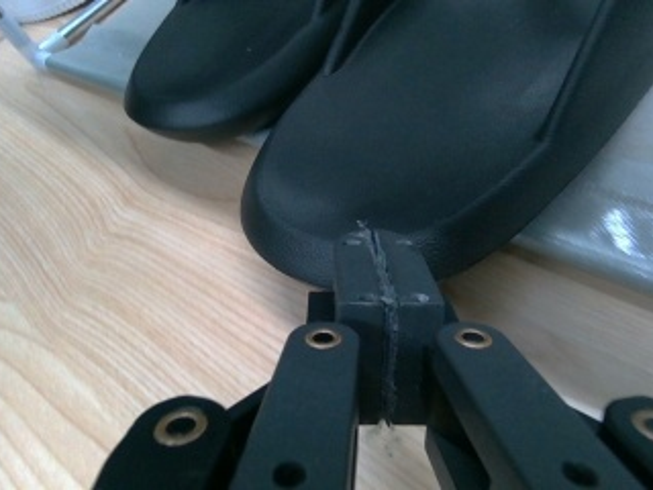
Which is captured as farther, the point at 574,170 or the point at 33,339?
the point at 33,339

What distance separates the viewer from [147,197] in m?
0.204

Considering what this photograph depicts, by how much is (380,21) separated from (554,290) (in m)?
0.128

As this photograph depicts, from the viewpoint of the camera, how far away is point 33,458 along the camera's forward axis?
14.9 cm

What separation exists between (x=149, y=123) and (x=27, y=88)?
0.172 m

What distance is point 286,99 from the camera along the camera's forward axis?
0.176 metres

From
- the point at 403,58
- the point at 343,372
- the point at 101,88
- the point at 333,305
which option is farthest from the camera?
the point at 101,88

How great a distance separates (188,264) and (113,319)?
0.035 m

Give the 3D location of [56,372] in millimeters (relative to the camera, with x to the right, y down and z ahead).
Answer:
(-100, 47, 165)

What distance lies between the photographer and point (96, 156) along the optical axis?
0.756 ft

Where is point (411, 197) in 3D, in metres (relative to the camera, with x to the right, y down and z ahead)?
(0.022, -0.013, 0.115)

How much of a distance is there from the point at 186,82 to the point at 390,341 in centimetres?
14.4

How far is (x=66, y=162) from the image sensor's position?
0.235 meters

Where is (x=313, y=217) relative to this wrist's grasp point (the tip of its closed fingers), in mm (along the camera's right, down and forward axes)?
(-15, -14, 10)

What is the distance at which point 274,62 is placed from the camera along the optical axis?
171 mm

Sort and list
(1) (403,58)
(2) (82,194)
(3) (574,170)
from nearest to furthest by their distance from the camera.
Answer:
(3) (574,170), (1) (403,58), (2) (82,194)

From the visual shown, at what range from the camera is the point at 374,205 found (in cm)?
11.9

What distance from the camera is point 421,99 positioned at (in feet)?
0.495

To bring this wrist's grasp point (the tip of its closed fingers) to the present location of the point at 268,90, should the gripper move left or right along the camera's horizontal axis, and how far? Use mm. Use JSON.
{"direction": "left", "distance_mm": 33}

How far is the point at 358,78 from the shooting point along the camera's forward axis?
0.558ft

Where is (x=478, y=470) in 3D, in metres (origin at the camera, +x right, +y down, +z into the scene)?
(0.022, 0.032, 0.063)

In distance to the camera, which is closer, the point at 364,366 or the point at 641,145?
the point at 364,366

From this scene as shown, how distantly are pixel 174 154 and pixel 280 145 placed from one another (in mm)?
79

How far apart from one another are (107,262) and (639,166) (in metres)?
0.203

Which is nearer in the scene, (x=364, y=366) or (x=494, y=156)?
(x=364, y=366)

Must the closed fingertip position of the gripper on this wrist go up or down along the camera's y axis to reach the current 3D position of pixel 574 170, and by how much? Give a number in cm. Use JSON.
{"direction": "up", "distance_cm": 2.7}

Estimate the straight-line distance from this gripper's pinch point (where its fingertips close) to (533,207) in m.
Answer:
0.048
